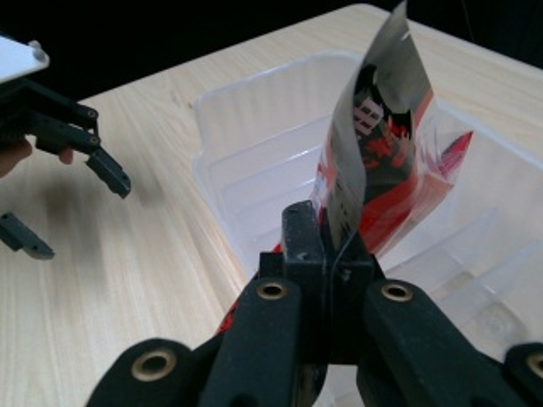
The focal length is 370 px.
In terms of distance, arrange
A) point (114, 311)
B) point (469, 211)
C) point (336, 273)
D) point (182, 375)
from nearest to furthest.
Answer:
point (182, 375)
point (336, 273)
point (469, 211)
point (114, 311)

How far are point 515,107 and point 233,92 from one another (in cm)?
28.2

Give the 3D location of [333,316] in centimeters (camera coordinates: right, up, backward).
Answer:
(1.3, -2.4, -7.8)

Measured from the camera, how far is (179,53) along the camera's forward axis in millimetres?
821

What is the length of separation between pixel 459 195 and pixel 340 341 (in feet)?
0.599

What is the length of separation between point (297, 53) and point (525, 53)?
1079 millimetres

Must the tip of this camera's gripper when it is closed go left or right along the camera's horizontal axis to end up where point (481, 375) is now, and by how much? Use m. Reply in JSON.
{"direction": "right", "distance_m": 0.018}

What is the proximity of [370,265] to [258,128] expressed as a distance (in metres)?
0.231

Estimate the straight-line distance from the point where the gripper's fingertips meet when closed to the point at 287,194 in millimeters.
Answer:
137

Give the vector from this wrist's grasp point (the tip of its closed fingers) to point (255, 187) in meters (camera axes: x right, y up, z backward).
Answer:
(-0.021, 0.019, -0.130)

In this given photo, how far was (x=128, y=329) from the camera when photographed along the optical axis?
0.809ft

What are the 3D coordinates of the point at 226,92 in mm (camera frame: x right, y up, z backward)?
(-33, 81, -268)

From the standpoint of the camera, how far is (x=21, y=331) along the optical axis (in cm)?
25.8

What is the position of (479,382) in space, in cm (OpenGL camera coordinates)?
(2.8, -2.4, -4.8)

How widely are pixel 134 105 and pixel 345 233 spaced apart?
43.3cm

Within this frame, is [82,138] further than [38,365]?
Yes

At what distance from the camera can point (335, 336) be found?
7.9 cm

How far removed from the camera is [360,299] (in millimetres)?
77

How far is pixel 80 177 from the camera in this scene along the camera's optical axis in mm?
371

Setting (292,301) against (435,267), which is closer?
(292,301)

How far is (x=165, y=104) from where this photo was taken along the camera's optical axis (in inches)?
17.60

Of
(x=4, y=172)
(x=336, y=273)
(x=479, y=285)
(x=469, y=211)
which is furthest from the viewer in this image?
(x=4, y=172)

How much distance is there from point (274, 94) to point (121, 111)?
0.252 m

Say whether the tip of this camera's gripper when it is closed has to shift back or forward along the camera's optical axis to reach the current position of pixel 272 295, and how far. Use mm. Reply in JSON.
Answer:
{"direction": "back", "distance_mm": 43}

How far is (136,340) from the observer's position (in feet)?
0.789

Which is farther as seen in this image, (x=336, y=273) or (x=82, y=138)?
(x=82, y=138)

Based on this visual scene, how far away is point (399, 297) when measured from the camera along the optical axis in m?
0.069
